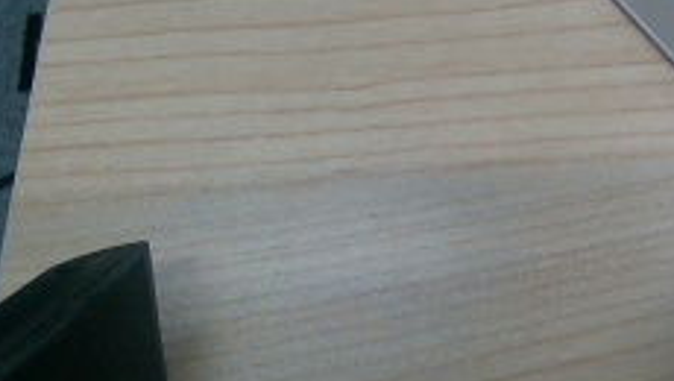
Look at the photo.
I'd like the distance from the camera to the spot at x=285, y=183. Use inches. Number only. 4.5
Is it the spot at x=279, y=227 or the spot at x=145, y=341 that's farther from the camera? spot at x=279, y=227
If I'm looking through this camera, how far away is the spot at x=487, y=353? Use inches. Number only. 3.7
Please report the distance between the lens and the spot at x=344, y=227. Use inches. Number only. 4.3
